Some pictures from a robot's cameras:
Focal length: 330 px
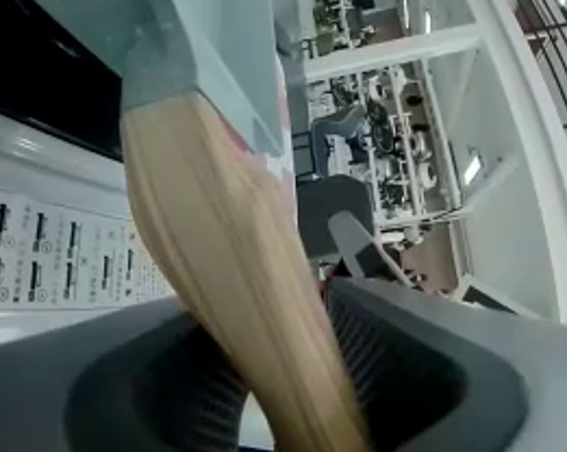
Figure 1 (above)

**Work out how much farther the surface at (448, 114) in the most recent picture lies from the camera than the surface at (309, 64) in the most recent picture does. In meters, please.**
1.60 metres

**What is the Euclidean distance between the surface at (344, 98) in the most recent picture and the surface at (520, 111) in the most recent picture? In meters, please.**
2.11 metres

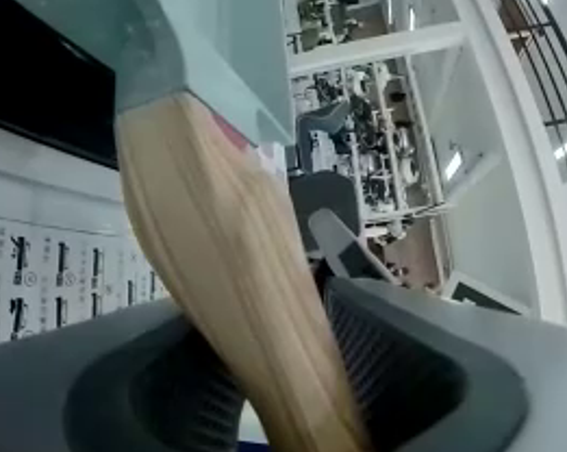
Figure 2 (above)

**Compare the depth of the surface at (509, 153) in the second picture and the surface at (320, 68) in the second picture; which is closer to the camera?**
the surface at (509, 153) in the second picture

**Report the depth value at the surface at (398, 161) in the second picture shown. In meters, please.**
3.57 metres

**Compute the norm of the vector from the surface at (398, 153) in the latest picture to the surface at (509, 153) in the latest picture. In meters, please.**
1.22 metres

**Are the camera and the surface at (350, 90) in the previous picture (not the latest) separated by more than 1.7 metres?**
yes

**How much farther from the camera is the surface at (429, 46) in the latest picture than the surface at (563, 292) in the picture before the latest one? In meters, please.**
0.68 metres

